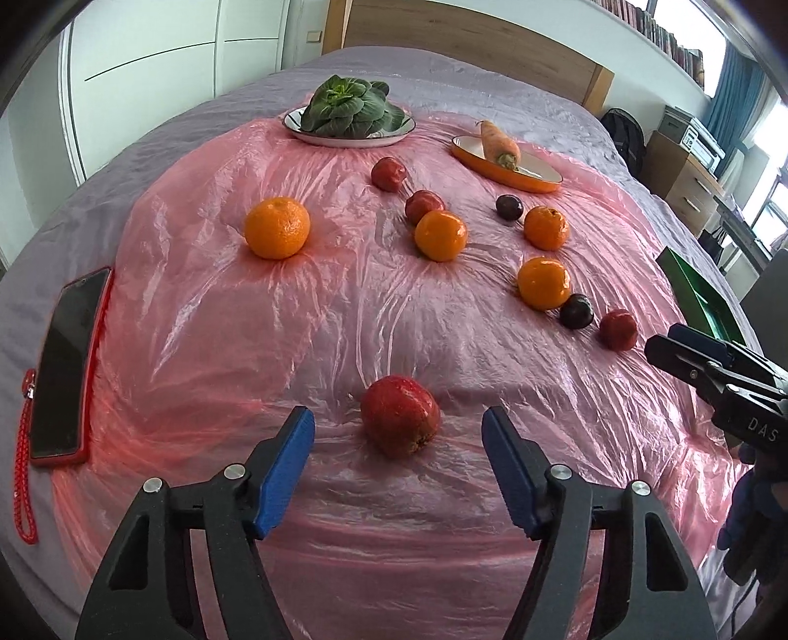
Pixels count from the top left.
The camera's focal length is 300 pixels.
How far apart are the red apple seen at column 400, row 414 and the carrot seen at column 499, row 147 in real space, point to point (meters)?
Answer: 0.360 meters
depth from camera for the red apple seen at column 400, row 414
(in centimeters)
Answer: 11.9 centimeters
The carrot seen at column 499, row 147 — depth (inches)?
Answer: 12.5 inches
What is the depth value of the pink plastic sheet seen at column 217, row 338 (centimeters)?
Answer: 13.8 centimeters
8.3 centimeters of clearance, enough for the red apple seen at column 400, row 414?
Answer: yes
